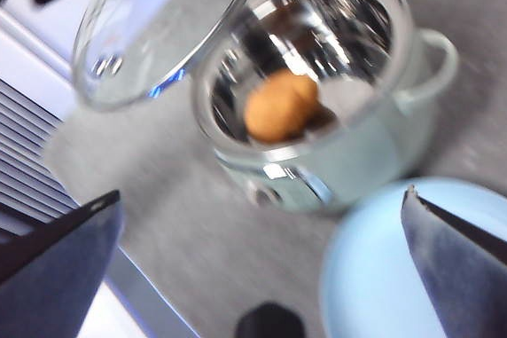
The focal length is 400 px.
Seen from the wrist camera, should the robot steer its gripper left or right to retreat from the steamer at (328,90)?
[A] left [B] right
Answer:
A
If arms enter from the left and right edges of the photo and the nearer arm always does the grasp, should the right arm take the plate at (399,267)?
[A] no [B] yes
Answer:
B
